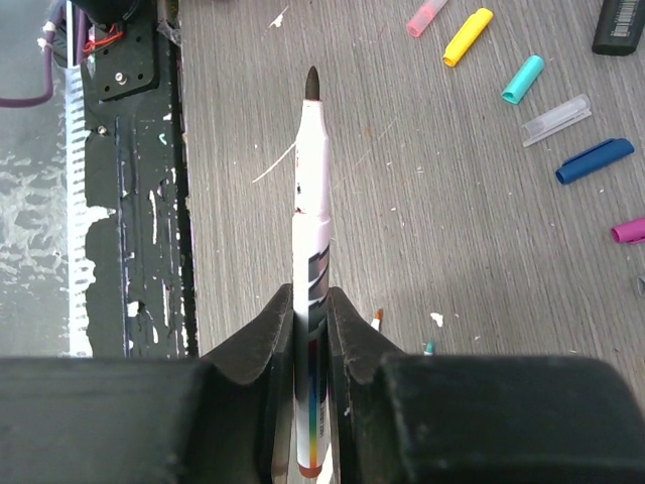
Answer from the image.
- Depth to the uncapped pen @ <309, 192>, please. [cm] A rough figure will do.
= 10
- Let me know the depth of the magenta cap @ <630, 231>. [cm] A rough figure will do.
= 23
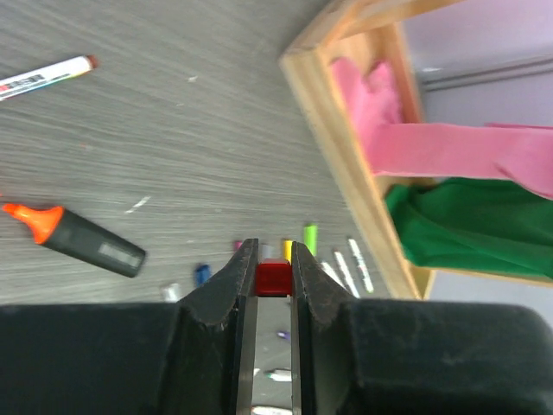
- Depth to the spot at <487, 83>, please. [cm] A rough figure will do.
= 75
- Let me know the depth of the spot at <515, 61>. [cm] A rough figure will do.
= 71
